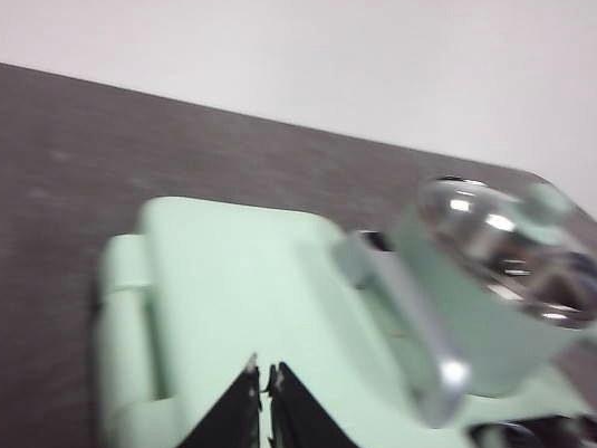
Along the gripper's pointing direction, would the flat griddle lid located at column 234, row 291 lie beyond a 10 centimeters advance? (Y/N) Y
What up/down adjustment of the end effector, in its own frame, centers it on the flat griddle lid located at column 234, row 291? down 5.7 centimeters
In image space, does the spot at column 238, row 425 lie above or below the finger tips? below
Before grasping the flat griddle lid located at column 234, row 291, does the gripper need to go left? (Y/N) Y
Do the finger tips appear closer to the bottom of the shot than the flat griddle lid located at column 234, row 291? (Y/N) Y
